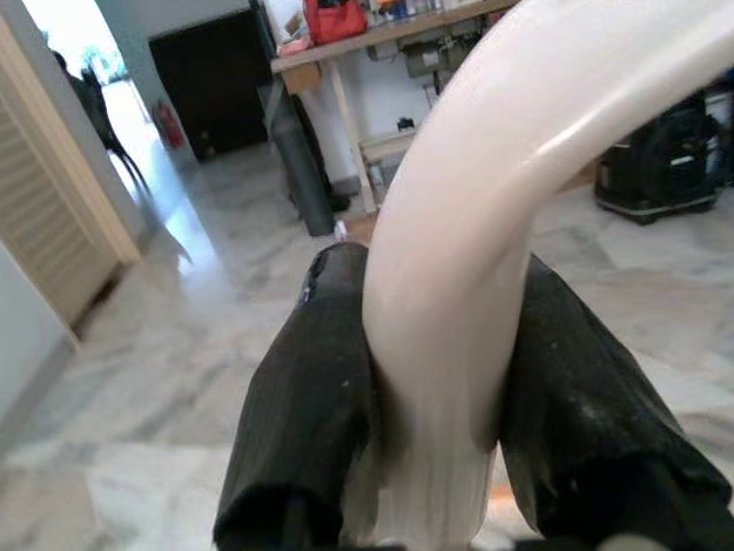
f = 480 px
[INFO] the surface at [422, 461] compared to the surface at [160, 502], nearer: the surface at [422, 461]
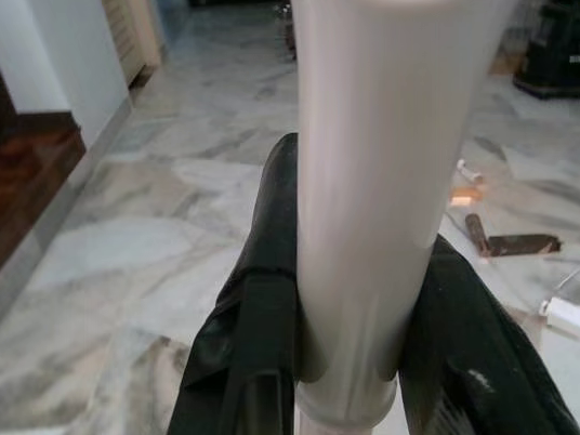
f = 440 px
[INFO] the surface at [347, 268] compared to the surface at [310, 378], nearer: the surface at [347, 268]
